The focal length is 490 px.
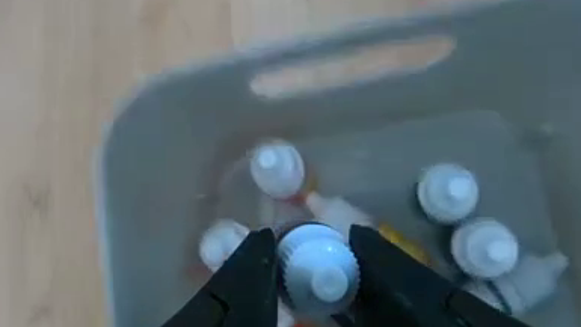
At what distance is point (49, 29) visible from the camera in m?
0.226

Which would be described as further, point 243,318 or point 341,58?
point 341,58

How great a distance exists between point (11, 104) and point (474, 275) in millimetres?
212

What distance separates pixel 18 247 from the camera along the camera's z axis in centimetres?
21.1

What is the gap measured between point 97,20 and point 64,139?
0.058 meters

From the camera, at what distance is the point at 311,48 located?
161 millimetres

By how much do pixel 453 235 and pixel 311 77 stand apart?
0.082 m

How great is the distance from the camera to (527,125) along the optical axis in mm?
179

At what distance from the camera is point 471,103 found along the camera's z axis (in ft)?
0.601

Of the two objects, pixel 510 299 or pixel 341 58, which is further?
pixel 341 58

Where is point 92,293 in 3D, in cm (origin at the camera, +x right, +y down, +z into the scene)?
(-8.4, 5.5, 20.2)

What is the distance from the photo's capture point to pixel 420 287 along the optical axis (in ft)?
0.254

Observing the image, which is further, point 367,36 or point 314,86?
point 314,86

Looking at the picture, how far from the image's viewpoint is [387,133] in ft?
0.628

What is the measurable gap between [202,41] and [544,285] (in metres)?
0.160

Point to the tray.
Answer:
(154, 137)

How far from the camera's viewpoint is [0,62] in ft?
0.749

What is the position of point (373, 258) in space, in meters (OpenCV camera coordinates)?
(0.015, 0.017, 0.089)
